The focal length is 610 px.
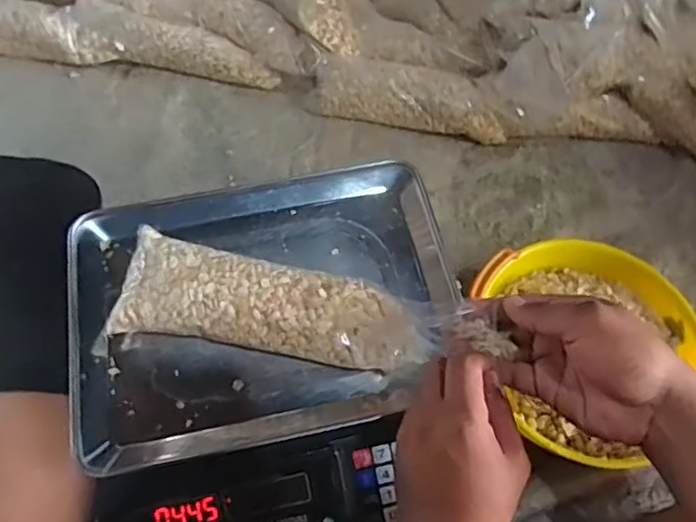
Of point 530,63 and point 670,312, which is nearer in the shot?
point 670,312

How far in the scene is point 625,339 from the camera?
394 mm

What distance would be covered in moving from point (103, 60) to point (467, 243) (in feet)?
1.741

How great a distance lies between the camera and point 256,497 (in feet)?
1.679

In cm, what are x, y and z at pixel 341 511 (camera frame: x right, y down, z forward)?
(-0.6, 21.5, 52.0)

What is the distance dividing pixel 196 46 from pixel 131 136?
0.466ft

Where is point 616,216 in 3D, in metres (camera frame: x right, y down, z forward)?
(0.317, -0.053, 0.716)

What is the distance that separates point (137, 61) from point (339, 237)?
42.7 cm

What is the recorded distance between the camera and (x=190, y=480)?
0.499 m

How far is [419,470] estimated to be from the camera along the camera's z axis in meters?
0.390

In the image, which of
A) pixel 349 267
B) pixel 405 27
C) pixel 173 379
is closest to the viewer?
pixel 173 379

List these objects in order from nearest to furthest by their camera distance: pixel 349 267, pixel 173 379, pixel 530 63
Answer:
pixel 173 379, pixel 349 267, pixel 530 63

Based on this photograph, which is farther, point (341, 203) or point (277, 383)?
point (341, 203)

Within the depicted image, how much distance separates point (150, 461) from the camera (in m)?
0.490

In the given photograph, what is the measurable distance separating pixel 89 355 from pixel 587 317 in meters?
0.398

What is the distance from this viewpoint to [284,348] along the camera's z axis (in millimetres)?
495

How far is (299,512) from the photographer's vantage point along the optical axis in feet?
1.702

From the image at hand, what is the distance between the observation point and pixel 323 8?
77.0 cm

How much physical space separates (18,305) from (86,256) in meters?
0.106

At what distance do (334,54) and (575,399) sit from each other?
51.2cm

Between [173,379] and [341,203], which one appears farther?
[341,203]

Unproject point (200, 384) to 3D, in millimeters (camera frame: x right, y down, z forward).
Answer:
(-125, 104, 514)

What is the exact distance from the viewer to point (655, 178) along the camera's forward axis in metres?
0.752
